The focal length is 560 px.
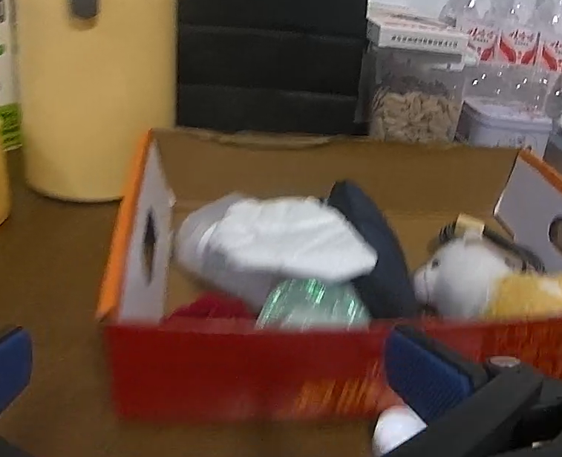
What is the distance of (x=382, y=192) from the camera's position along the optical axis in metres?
0.462

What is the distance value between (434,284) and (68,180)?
293 millimetres

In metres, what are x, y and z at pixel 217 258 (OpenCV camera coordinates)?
(-0.034, 0.017, 0.299)

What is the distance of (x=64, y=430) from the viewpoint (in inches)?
9.66

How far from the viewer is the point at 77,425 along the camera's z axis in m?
0.250

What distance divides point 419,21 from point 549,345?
1.325 ft

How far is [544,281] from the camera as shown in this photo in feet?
0.975

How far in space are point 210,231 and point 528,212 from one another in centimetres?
27.7

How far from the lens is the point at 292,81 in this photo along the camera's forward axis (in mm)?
556

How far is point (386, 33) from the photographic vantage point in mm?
495

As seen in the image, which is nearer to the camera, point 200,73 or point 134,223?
point 134,223

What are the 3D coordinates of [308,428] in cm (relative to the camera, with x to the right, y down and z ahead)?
(1.6, 10.1, 26.8)

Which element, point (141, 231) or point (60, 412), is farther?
point (141, 231)

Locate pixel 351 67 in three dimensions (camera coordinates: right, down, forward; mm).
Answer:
(75, -163, 550)

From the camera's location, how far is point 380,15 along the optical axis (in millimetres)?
551

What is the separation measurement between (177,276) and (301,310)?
12.8cm

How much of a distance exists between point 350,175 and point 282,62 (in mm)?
166

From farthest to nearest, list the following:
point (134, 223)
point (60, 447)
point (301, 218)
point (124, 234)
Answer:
point (301, 218)
point (134, 223)
point (124, 234)
point (60, 447)

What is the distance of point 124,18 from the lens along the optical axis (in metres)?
0.380

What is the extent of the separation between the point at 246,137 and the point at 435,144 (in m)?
0.158

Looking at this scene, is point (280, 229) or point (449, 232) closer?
point (280, 229)

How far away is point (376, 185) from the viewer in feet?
1.500

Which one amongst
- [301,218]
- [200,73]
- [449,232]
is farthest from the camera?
[200,73]
